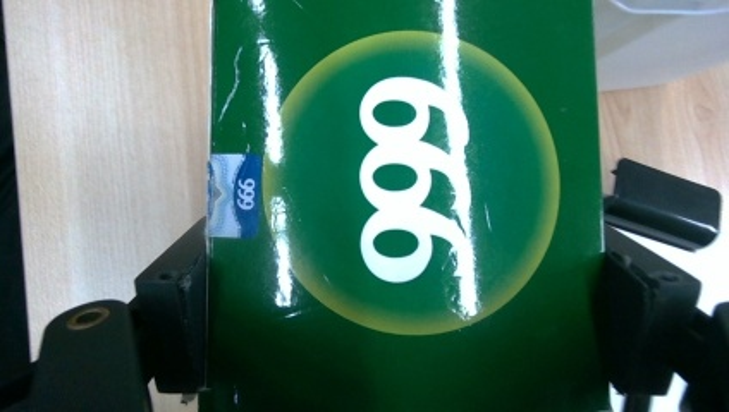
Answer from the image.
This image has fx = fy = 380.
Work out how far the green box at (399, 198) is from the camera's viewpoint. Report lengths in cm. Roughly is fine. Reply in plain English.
The camera is separated from the green box at (399, 198) by 7 cm.
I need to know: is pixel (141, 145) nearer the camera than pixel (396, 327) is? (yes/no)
no
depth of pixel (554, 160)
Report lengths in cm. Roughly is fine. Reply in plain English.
Seen from the camera, pixel (554, 160) lies at a depth of 8 cm.
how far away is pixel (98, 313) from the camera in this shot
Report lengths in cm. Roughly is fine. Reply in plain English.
Seen from the camera, pixel (98, 313) lies at a depth of 6 cm.
